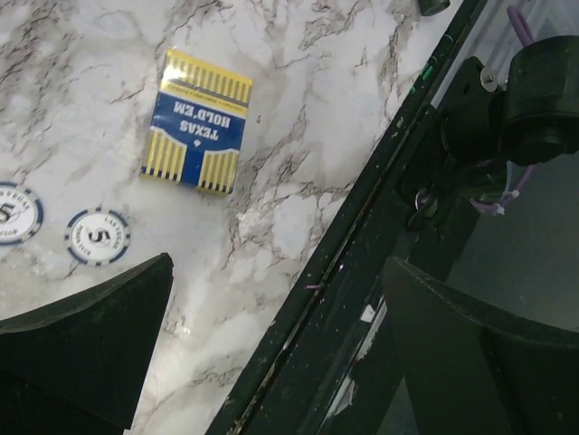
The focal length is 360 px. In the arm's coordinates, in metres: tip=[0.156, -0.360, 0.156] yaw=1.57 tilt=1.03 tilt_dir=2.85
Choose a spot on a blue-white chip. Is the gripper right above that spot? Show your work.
Blue-white chip: pixel (97, 237)
Spot straight below the gripper: (207, 260)
Error right in the picture ≈ -0.077 m
Error up in the picture ≈ 0.016 m
Picture right, in the arm's axes = (cos(yaw), sin(yaw)) = (cos(1.57), sin(1.57)) = (0.001, 1.000)
Picture up, in the arm's axes = (-sin(yaw), cos(yaw)) = (-1.000, 0.001)
Move = error right × picture right + error up × picture up = -0.077 × (0.001, 1.000) + 0.016 × (-1.000, 0.001) = (-0.016, -0.077) m
New position = tip + move = (0.156, -0.360) + (-0.016, -0.077) = (0.140, -0.437) m
Length of the move = √((-0.016)² + (-0.077)²) = 0.079 m
Lined up (within 0.02 m)? 0.079 ≥ 0.02, so no
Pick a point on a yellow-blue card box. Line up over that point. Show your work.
Yellow-blue card box: pixel (195, 135)
Spot straight below the gripper: (207, 260)
Error right in the picture ≈ -0.016 m
Error up in the picture ≈ 0.090 m
Picture right, in the arm's axes = (cos(yaw), sin(yaw)) = (cos(1.57), sin(1.57)) = (0.001, 1.000)
Picture up, in the arm's axes = (-sin(yaw), cos(yaw)) = (-1.000, 0.001)
Move = error right × picture right + error up × picture up = -0.016 × (0.001, 1.000) + 0.090 × (-1.000, 0.001) = (-0.090, -0.016) m
New position = tip + move = (0.156, -0.360) + (-0.090, -0.016) = (0.066, -0.376) m
Length of the move = √((-0.090)² + (-0.016)²) = 0.091 m
Lined up already (within 0.02 m)? 0.091 ≥ 0.02, so no
